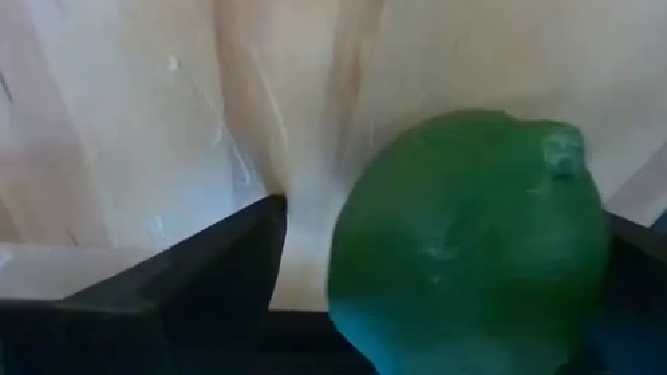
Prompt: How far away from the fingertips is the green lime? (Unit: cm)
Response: 3.5

